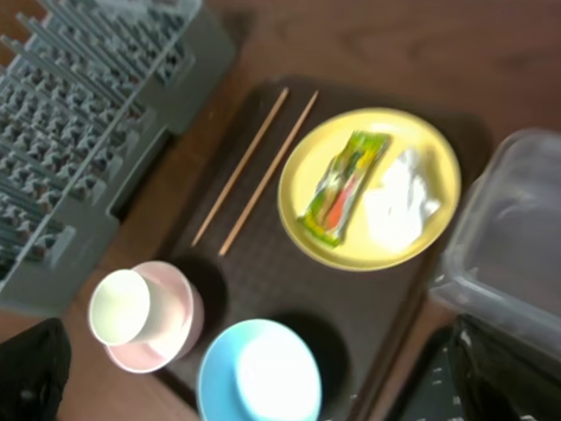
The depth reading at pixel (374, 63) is 49.7 centimeters.
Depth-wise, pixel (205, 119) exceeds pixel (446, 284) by 18.8 centimeters.
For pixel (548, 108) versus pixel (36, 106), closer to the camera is pixel (548, 108).
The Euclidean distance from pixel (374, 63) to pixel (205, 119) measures 24.2 centimeters.
